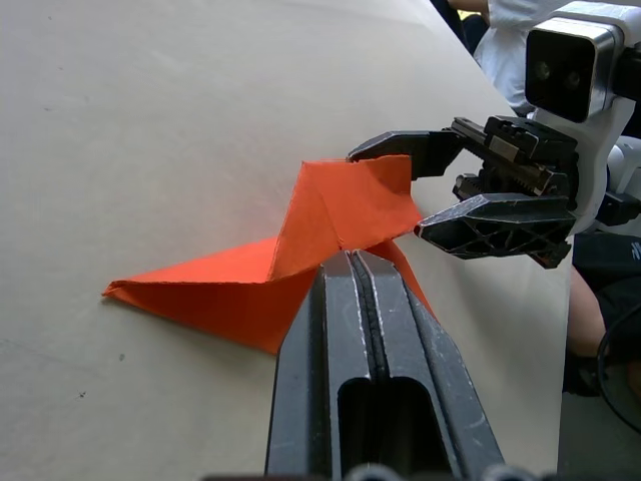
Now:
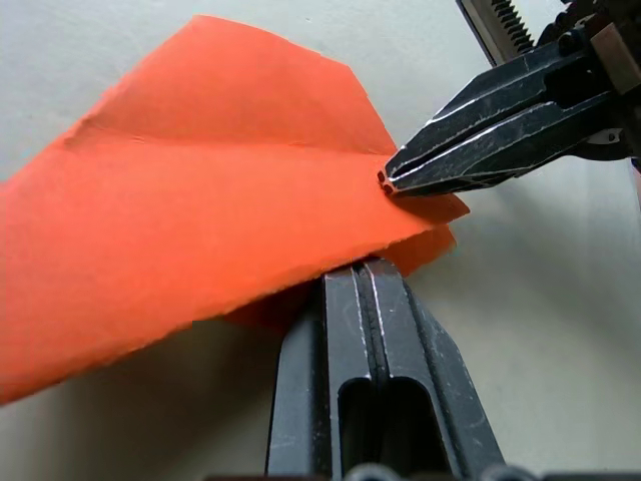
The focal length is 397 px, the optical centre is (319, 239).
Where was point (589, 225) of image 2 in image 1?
[520, 310]
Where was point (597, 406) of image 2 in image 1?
[493, 416]
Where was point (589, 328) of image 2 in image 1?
[501, 371]
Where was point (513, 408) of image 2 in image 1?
hidden
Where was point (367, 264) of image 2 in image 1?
on the gripper
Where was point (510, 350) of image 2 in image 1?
hidden
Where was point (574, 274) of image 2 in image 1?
[499, 336]
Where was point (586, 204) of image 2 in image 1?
[522, 296]
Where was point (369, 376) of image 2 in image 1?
on the gripper
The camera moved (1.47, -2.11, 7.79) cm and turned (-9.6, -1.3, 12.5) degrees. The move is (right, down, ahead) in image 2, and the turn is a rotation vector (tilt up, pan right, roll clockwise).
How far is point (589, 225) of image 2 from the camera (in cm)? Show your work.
Match in image 1: (520, 310)
Lens distortion: small
With the camera's turn undone = (520, 310) rotated by (9.6, 1.3, -12.5) degrees = (534, 198)
Shift in x = 534 - 589 = -55 px
Pixels from centre = 534 - 319 = 215 px
Depth = (focal length × move right - pixels from centre × move ahead) / shift = (397 × 1.47 - 215 × 7.79) / (-55) = (583.59 - 1674.85) / (-55) = -1091.26 / (-55) = 19.8 cm
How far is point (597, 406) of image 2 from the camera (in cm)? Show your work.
Match in image 1: (493, 416)
Lens distortion: small
With the camera's turn undone = (493, 416) rotated by (9.6, 1.3, -12.5) degrees = (521, 303)
Shift in y = 303 - 406 = -103 px
Pixels from centre = 303 - 239 = 64 px
Depth = (focal length × move down - pixels from centre × move ahead) / shift = (397 × (-2.11) - 64 × 7.79) / (-103) = (-837.67 - 498.56) / (-103) = -1336.23 / (-103) = 13.0 cm
